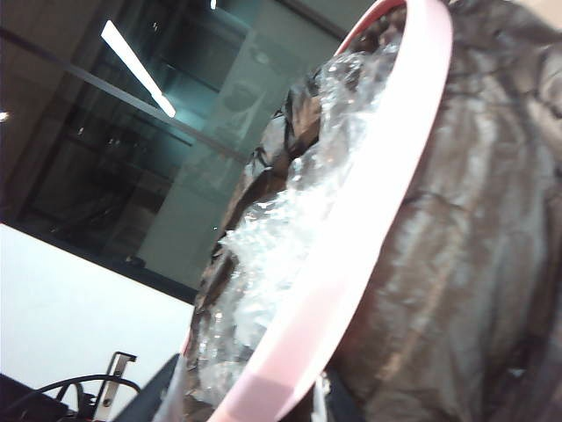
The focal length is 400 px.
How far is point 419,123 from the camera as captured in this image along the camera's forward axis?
104 mm

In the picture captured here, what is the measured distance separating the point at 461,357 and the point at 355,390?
0.097 feet

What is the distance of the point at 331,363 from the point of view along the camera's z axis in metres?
0.108

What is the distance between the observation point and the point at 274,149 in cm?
27.5

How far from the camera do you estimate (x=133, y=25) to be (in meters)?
2.720

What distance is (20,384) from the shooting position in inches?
14.00

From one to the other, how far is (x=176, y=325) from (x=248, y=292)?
94.6 cm

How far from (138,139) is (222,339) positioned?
2861 mm

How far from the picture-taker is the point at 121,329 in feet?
3.359

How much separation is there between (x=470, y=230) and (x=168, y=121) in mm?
2811

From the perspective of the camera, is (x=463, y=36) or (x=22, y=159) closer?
(x=463, y=36)

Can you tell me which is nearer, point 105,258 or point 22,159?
point 105,258

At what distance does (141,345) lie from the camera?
1.033 metres

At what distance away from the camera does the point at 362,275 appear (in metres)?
0.094

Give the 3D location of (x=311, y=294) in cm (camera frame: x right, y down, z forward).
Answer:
(0.6, 2.0, 9.3)

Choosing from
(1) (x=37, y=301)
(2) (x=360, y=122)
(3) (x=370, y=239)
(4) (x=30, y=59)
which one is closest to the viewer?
(3) (x=370, y=239)

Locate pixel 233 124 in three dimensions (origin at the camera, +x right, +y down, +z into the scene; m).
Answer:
(-0.371, -0.597, 2.796)

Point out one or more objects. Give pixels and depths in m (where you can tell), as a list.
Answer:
- ring lid (352, 265)
- ceiling light strip (136, 67): 2.727 m
- black garbage bag (464, 255): 0.104 m
